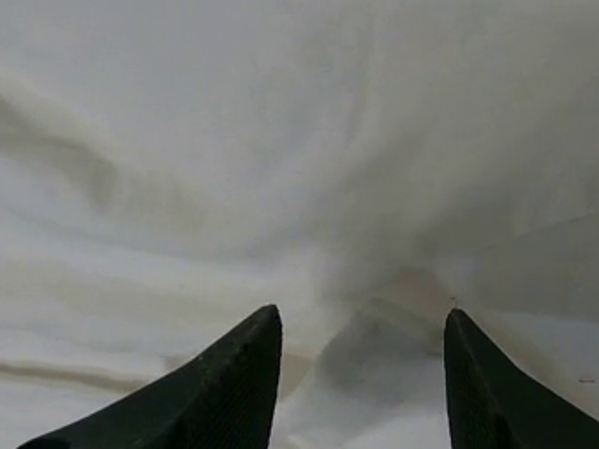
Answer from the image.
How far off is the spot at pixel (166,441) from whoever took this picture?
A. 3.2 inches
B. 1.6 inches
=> A
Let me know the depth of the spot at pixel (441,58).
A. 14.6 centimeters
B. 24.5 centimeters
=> A
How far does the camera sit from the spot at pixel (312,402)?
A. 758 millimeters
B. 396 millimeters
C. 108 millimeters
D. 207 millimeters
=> D
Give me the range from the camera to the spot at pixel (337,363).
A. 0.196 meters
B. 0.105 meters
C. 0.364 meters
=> A
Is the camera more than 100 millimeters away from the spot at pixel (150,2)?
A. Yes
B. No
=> A
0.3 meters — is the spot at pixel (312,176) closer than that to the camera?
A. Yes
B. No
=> A
